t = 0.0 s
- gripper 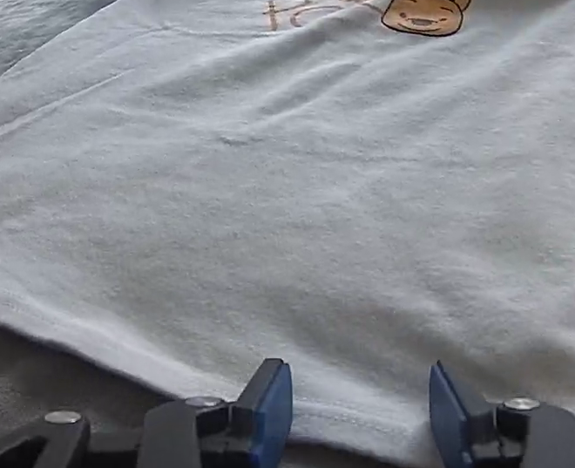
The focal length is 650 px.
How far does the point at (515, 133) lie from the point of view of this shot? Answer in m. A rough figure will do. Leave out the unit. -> 0.24
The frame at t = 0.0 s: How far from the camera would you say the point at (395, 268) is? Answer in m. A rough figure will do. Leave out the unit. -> 0.19
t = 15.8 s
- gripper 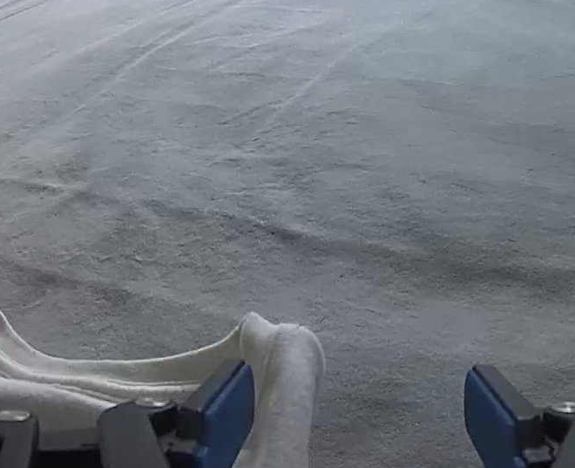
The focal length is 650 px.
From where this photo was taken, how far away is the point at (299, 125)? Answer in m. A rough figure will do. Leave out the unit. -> 0.38
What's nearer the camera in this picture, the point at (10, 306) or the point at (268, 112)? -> point at (10, 306)
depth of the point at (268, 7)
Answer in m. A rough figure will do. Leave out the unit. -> 0.63
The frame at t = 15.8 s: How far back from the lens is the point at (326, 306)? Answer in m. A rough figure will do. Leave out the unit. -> 0.25
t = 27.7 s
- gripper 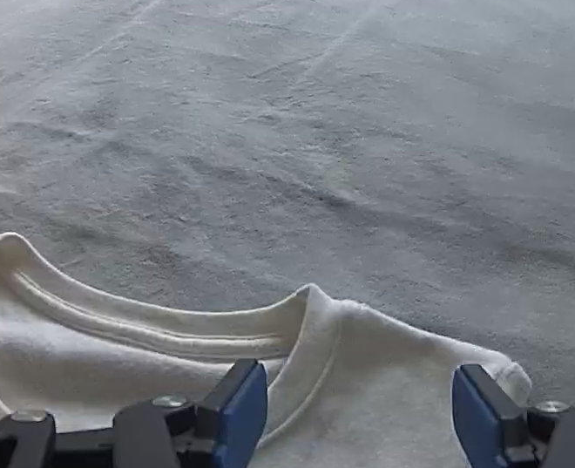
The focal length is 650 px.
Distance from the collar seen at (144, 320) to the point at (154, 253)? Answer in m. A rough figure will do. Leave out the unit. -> 0.04
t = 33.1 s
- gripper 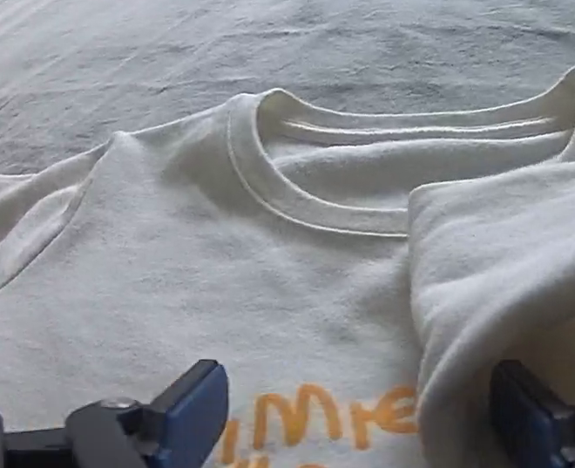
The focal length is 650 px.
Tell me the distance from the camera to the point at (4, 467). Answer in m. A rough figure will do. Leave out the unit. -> 0.08
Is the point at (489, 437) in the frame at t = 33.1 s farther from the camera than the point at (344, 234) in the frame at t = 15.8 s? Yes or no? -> no
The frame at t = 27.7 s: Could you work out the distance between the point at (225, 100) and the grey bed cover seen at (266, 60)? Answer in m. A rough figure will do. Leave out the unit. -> 0.06
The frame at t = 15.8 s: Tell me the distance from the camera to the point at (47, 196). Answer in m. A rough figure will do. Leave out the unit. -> 0.35
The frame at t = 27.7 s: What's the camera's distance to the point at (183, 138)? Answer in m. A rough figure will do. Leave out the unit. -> 0.33
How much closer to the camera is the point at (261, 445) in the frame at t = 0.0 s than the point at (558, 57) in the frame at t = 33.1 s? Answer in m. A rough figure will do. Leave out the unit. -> 0.18
